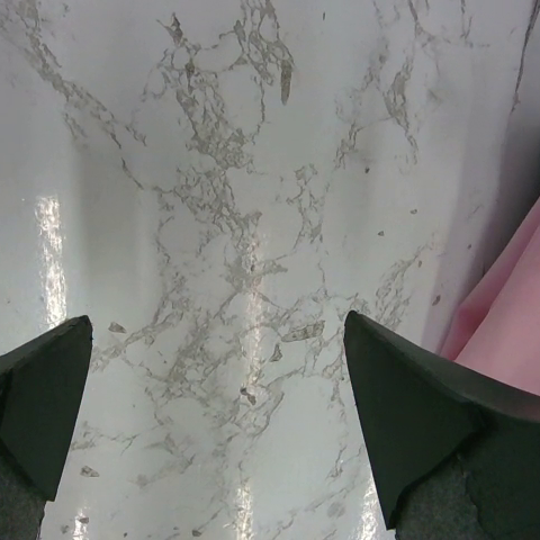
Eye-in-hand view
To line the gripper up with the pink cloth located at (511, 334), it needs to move 7 in right.
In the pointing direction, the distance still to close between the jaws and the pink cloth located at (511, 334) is 2 in.
